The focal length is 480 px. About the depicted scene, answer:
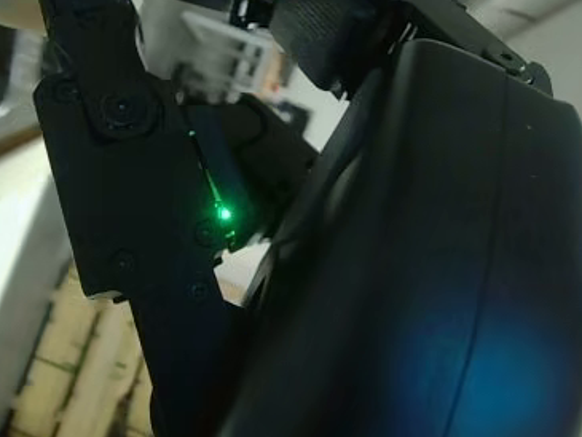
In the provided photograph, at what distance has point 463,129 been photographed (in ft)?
0.223

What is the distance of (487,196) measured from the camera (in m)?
0.064

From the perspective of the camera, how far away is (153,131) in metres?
0.076

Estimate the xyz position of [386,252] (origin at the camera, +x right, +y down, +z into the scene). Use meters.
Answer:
(0.011, 0.004, 0.059)

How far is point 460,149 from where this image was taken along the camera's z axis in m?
0.066

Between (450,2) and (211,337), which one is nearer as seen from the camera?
(211,337)

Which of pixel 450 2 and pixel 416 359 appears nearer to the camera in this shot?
pixel 416 359

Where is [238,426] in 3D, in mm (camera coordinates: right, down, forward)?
(-7, 25, 63)

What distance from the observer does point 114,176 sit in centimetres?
7.4

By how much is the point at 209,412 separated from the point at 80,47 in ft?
0.201

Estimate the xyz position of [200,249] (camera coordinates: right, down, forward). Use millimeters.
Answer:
(-14, 5, 75)

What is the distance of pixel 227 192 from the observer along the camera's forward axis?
0.079 metres

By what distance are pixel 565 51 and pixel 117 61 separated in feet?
13.327

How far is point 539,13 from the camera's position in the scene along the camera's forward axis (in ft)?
12.242

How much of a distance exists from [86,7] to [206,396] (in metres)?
0.067

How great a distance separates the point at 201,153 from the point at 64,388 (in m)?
3.278

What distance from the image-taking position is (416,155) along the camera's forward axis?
0.064 metres

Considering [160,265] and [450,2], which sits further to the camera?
[450,2]

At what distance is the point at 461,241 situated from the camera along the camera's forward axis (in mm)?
61
